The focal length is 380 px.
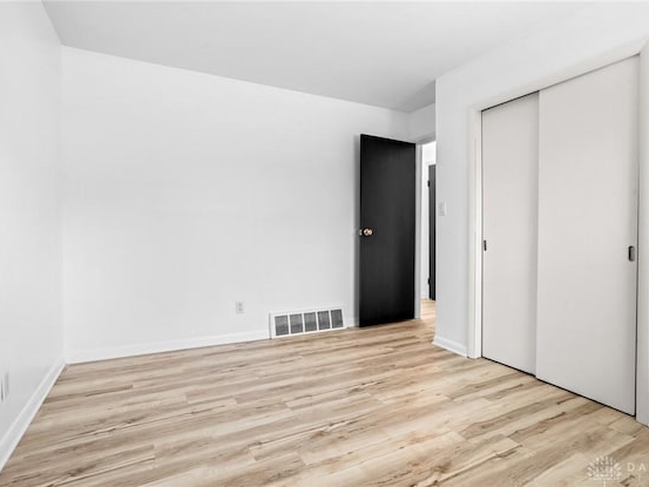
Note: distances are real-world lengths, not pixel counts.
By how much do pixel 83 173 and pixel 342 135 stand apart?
2434 millimetres

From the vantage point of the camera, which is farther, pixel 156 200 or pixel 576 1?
pixel 156 200

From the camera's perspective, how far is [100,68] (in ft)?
10.3

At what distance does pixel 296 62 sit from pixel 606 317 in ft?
9.61

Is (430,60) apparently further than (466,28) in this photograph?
Yes

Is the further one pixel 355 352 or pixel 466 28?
pixel 355 352

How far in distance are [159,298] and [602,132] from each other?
349 centimetres

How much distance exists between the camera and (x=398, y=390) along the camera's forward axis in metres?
2.48

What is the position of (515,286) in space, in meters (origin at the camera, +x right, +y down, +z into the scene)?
(1.47, 0.33, 2.86)

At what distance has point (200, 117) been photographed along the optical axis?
11.4 feet

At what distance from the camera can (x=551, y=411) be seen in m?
2.15

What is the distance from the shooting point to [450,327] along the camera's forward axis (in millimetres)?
3340

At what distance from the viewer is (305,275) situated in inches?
157

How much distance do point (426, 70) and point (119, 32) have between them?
242 centimetres

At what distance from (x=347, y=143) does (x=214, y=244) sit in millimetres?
1808

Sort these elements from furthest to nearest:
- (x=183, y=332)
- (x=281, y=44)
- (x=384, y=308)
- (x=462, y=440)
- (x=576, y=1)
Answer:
(x=384, y=308), (x=183, y=332), (x=281, y=44), (x=576, y=1), (x=462, y=440)

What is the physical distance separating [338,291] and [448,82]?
2.33m

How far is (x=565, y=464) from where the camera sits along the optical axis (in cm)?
166

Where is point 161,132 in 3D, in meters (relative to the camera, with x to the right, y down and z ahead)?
(-1.40, -0.96, 3.34)

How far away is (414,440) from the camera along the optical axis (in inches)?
73.8

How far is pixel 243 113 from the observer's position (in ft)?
12.0

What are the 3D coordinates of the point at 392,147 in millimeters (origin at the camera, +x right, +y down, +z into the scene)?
(779, -1093, 4295)

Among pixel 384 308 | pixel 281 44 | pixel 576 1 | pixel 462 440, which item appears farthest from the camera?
pixel 384 308
